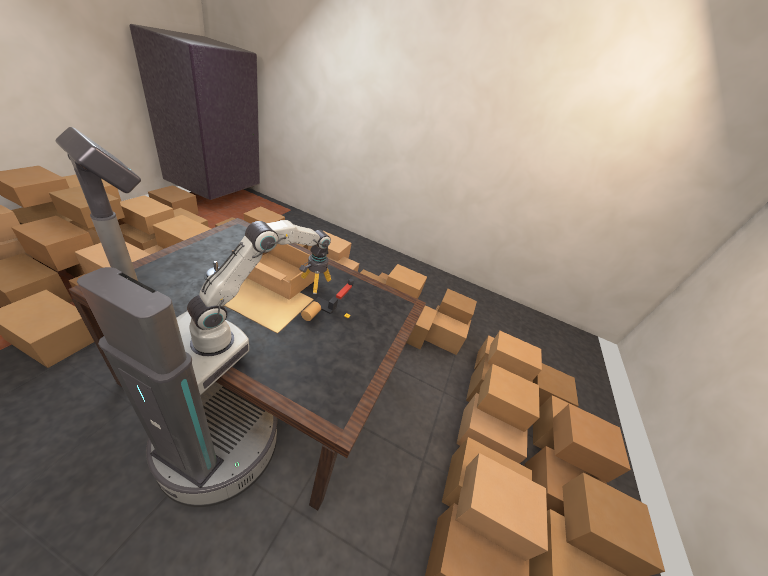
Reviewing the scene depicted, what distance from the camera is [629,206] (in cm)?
262.0

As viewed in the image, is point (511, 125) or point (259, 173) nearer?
point (511, 125)

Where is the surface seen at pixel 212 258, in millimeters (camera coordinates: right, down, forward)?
(-983, -169, 1734)

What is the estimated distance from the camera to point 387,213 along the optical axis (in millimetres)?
3546

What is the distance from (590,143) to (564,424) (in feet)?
7.302

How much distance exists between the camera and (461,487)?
5.081ft

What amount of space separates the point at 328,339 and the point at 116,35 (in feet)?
11.287

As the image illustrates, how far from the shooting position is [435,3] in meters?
2.443

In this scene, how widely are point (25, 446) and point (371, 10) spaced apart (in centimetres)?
376.5

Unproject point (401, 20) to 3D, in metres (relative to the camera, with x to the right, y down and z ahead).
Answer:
(0.149, -2.285, 2.584)

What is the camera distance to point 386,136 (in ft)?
10.212

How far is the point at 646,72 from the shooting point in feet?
7.172

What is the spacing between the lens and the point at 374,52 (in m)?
2.779

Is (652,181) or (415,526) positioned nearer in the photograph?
(415,526)

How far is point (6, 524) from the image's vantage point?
4.158 feet

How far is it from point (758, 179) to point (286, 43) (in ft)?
13.689

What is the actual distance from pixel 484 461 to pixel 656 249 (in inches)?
101.48

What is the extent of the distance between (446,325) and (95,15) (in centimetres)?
386.6

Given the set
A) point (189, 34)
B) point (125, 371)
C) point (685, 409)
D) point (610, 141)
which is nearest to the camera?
point (125, 371)

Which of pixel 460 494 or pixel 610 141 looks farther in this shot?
pixel 610 141

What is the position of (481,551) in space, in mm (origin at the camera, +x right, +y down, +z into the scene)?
(441, 1192, 1368)

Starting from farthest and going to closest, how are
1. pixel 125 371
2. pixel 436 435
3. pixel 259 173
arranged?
1. pixel 259 173
2. pixel 436 435
3. pixel 125 371

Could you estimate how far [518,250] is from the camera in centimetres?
317.6
